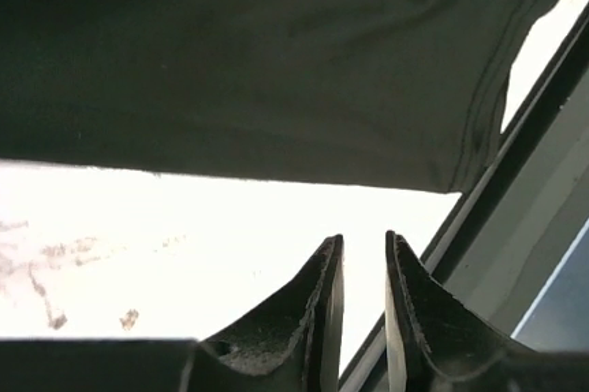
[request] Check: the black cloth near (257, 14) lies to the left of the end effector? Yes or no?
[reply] yes
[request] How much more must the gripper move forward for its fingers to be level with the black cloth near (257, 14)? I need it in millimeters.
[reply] approximately 77 mm
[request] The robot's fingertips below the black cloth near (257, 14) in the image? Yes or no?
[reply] yes
